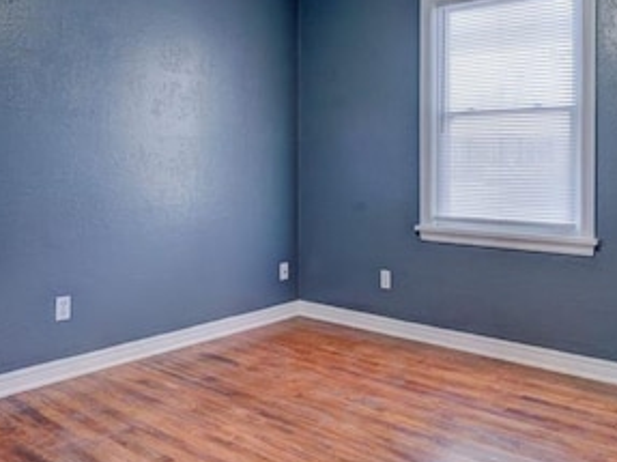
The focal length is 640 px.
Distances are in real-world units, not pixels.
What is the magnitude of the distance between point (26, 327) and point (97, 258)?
0.50m

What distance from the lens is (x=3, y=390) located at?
3.48 meters

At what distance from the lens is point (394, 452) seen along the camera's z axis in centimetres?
269

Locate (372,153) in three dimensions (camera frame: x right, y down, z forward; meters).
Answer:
(0.46, -0.55, 4.41)

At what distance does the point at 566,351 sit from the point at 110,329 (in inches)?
103

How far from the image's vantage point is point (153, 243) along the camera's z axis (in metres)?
4.08

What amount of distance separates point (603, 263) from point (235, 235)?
2397mm

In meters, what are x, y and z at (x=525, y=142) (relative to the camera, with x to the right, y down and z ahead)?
(1.30, -0.53, 3.66)

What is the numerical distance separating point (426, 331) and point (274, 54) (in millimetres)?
2248

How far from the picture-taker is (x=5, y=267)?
346 centimetres

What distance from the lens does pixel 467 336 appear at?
13.1 feet

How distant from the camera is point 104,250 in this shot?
3.85 meters

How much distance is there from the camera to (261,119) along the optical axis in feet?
15.1

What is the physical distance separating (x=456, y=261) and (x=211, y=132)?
1.82m

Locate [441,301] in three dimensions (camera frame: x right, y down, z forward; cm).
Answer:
(87, 45, 412)

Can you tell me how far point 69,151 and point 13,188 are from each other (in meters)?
0.35

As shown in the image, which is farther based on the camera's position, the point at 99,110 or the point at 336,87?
the point at 336,87

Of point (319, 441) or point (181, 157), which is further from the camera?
point (181, 157)

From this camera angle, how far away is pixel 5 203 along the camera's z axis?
3.43 metres

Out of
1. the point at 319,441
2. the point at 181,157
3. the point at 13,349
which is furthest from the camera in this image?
the point at 181,157

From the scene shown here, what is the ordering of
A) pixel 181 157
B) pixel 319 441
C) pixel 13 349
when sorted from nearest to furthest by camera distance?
pixel 319 441 < pixel 13 349 < pixel 181 157

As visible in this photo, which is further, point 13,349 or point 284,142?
point 284,142

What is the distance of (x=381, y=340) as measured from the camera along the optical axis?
4267 mm
